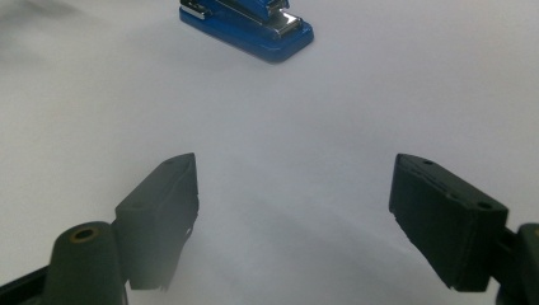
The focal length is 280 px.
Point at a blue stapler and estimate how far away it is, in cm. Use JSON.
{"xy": [252, 23], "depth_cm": 21.4}
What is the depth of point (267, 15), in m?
0.200
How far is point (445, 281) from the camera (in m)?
0.071
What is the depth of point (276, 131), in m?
0.168
